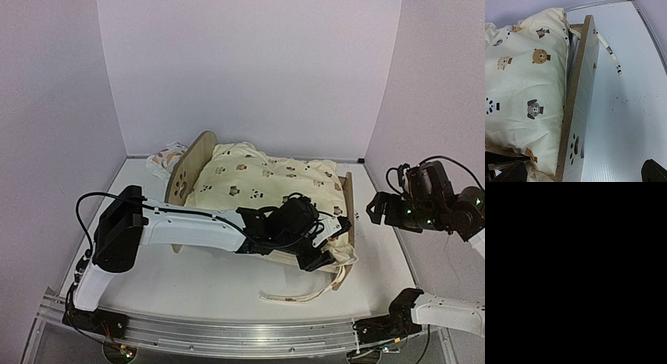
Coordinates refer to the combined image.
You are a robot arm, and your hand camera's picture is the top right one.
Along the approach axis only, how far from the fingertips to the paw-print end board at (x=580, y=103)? 15.6 cm or so.
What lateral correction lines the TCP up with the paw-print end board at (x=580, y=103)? 0.6 cm to the left to line up with the paw-print end board at (x=580, y=103).
